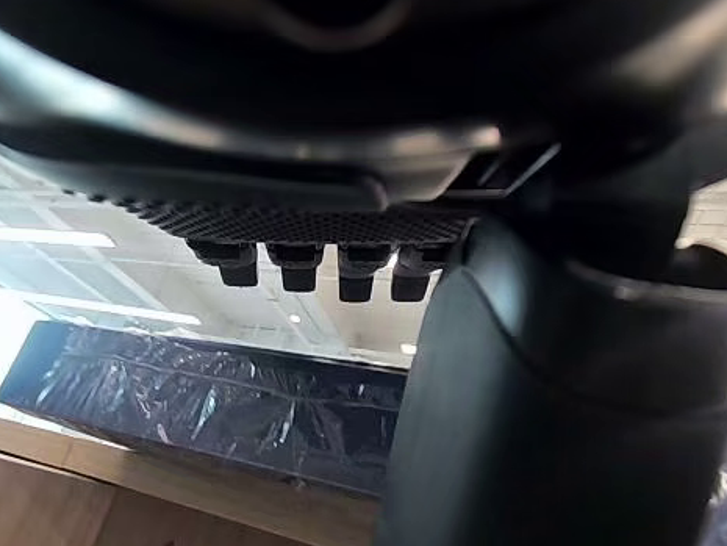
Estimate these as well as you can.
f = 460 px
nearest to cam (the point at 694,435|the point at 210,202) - the point at 694,435
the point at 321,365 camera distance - 147 mm
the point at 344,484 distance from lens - 122 mm
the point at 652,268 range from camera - 51 mm
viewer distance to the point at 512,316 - 50 mm
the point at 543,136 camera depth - 50 mm
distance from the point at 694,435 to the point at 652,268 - 17 mm
